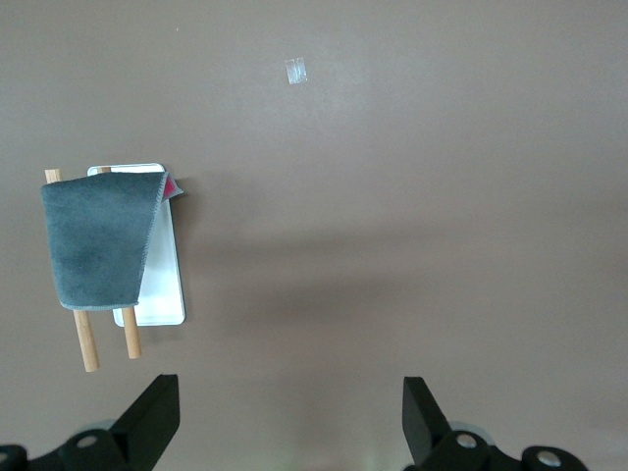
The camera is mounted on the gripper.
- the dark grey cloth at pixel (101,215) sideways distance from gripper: left by 0.230 m
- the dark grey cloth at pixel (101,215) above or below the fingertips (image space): above
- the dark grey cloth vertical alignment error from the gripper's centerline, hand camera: up by 0.067 m
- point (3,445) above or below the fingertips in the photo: below
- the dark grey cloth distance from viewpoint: 0.421 m
